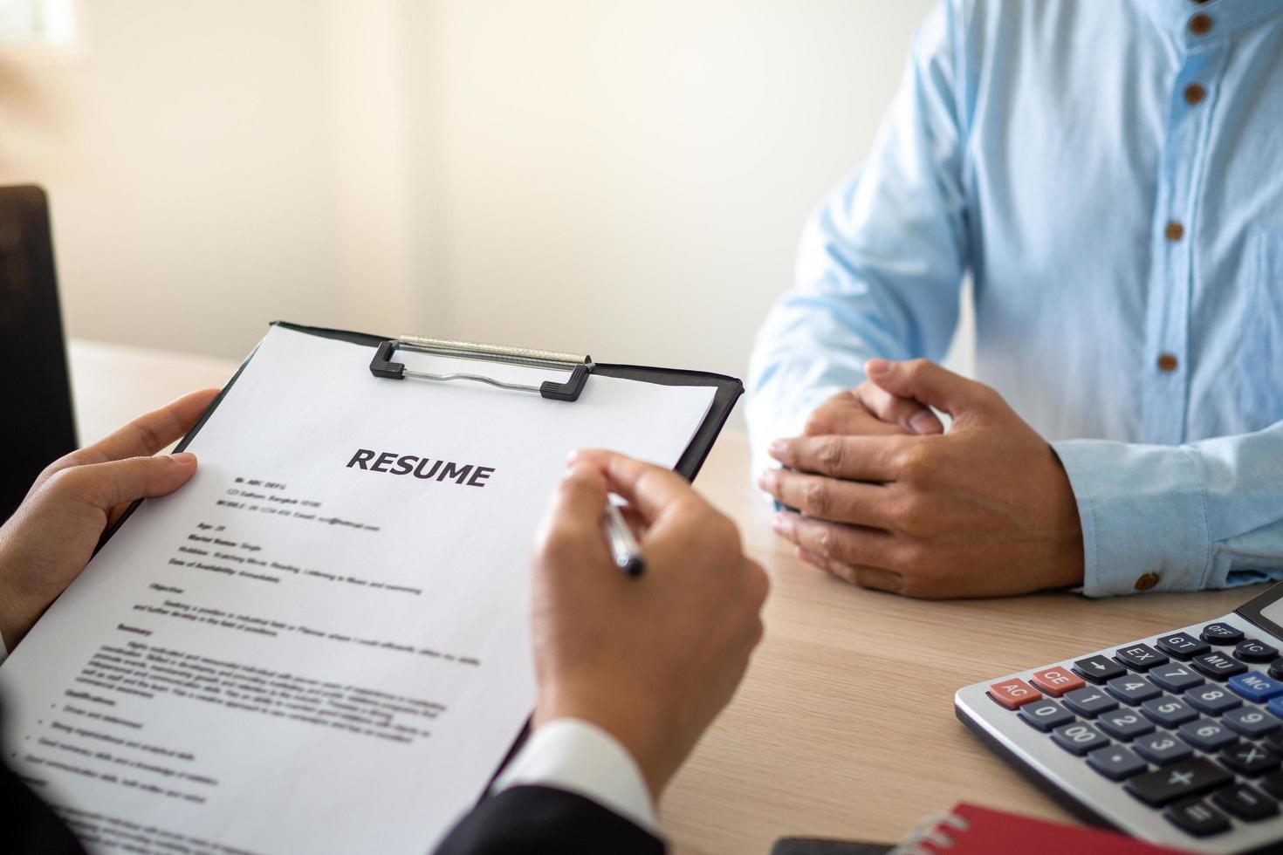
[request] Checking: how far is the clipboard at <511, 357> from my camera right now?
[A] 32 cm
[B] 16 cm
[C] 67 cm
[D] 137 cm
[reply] C
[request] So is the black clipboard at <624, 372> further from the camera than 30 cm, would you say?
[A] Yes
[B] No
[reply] A
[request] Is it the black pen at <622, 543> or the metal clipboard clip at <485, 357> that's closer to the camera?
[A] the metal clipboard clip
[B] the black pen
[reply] B
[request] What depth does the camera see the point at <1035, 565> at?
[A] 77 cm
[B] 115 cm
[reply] A
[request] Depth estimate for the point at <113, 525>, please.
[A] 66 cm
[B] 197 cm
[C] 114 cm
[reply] A
